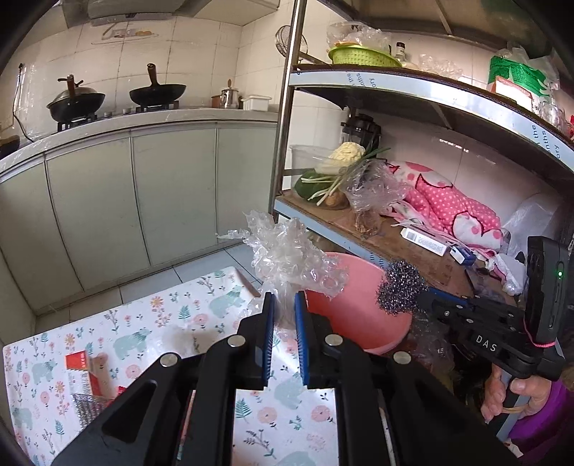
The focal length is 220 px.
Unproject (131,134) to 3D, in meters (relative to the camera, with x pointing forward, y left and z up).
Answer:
(0.629, 0.597, 0.426)

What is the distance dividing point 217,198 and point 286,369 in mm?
964

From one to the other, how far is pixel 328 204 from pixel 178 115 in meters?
0.70

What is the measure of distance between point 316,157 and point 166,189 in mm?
679

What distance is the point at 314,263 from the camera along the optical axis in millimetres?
150

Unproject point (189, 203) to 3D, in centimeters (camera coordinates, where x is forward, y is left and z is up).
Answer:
(96.4, 45.3, 19.3)

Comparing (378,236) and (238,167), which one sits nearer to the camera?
(378,236)

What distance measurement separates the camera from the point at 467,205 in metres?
0.50

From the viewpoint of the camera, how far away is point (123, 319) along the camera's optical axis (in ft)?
0.83

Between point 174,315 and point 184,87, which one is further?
point 184,87

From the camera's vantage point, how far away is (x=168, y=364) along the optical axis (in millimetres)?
62

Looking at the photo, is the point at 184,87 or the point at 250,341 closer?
the point at 250,341

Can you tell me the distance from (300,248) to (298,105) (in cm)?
108.4

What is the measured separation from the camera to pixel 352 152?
559 millimetres

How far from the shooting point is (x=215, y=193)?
104.1 centimetres

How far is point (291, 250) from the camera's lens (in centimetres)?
14.8

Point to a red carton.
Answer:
(84,373)

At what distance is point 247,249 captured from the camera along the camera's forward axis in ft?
4.25
